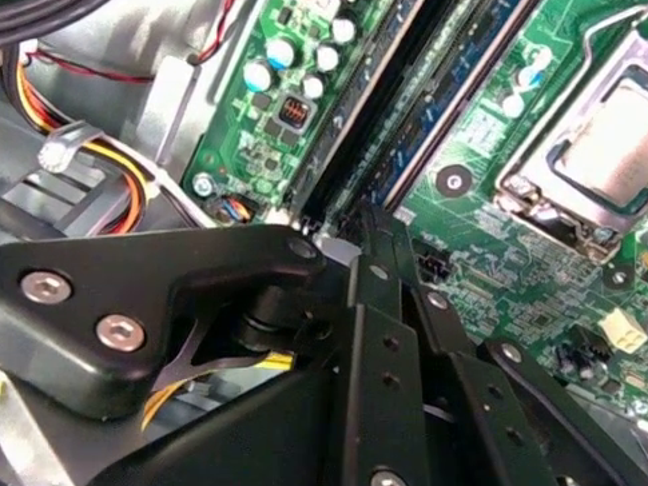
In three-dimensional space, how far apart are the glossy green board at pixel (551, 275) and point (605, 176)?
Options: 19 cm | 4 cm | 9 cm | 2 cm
4 cm
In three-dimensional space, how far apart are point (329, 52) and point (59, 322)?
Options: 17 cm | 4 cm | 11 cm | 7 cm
11 cm
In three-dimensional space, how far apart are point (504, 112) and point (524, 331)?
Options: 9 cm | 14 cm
9 cm
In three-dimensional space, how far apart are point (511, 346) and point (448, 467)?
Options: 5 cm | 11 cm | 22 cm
5 cm
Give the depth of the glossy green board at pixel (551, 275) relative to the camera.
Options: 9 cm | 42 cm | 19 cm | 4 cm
19 cm
